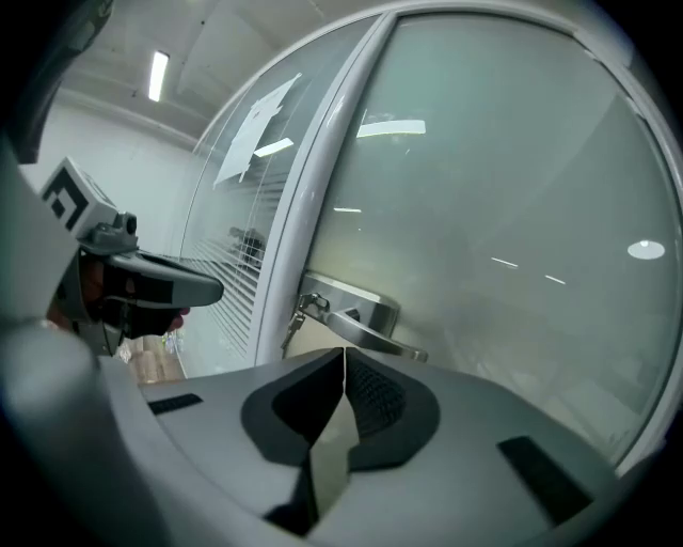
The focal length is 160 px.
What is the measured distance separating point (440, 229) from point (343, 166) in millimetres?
212

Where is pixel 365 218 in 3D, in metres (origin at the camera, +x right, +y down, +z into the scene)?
(0.039, -0.082, 0.252)

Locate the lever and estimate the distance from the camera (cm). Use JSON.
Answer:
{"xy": [368, 338], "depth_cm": 16.7}

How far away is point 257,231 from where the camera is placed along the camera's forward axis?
37.5 cm

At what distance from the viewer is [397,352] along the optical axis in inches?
6.01

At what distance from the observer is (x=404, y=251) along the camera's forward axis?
0.22 metres

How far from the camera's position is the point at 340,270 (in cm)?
26.5

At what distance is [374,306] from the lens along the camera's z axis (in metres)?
0.22

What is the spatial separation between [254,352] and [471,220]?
0.44 m

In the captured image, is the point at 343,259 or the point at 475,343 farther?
the point at 343,259

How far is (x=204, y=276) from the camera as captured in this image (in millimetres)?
141

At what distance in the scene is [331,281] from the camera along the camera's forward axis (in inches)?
10.31

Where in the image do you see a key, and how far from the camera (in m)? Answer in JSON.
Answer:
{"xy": [296, 313], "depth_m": 0.285}

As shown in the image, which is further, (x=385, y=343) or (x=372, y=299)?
(x=372, y=299)

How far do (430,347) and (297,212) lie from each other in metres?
0.29

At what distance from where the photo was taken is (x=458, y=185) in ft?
0.62

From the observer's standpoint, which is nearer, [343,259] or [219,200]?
[343,259]

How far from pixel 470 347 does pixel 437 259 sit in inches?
5.05

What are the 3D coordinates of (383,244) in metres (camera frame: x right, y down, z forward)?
(0.063, -0.038, 0.236)
